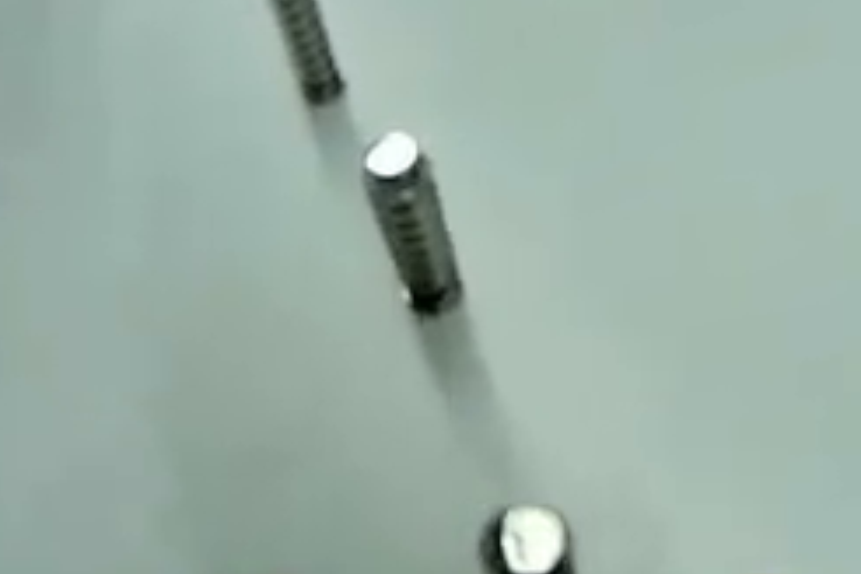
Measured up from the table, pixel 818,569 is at 0 mm.
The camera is 172 mm above the table.
